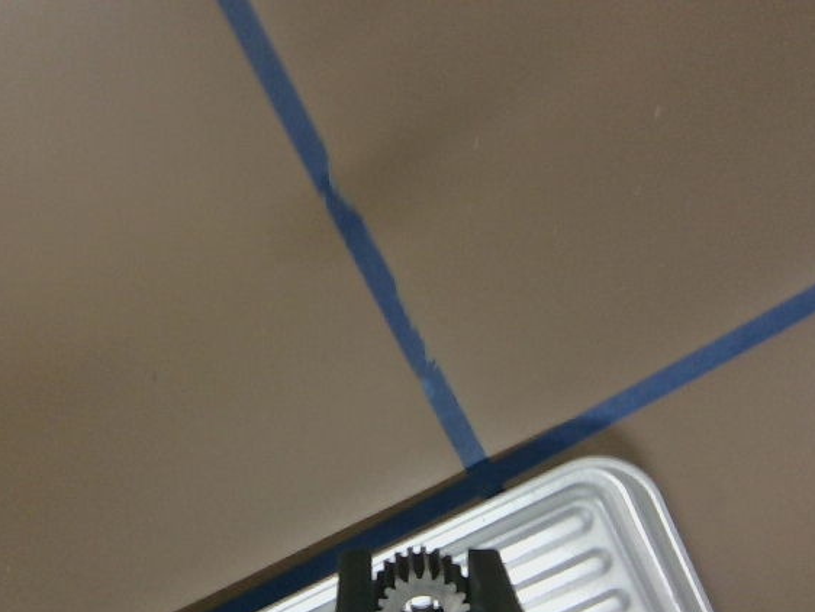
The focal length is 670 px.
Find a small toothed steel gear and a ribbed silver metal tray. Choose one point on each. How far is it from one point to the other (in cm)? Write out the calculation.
Small toothed steel gear: at (422, 609), depth ≈ 14.0 cm
Ribbed silver metal tray: at (588, 543), depth ≈ 26.7 cm
Offset across the image ≈ 7.9 cm
Depth offset = 26.7 − 14.0 = 12.7 cm
Distance = √(offset across the image² + depth offset²) = √(7.9² + 12.7²) = 15.0 cm
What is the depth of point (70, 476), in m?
0.264
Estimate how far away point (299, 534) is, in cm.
26.8
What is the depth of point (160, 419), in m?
0.259
